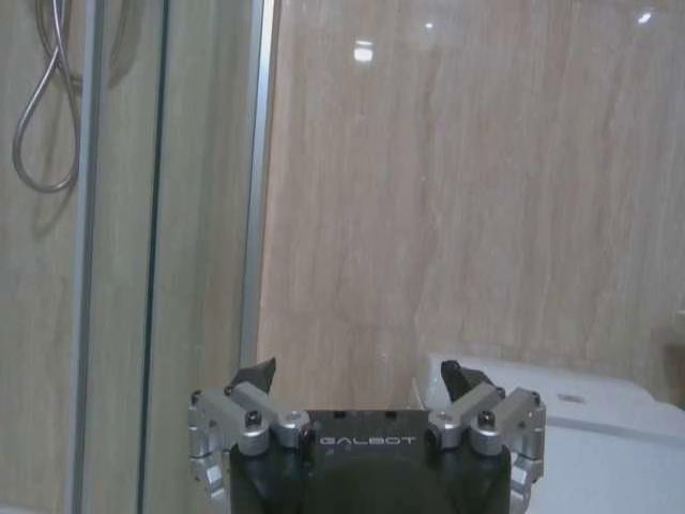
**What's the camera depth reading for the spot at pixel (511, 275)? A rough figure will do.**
approximately 31 inches

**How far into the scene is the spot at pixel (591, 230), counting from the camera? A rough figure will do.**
approximately 31 inches

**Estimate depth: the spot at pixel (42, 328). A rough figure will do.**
approximately 32 inches

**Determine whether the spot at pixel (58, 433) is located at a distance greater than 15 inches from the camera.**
yes

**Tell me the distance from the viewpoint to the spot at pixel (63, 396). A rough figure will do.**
approximately 32 inches

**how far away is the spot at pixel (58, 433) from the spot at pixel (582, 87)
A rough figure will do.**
approximately 53 inches

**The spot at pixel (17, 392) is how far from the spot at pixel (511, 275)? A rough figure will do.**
approximately 46 inches

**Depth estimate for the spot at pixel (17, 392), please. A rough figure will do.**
approximately 32 inches

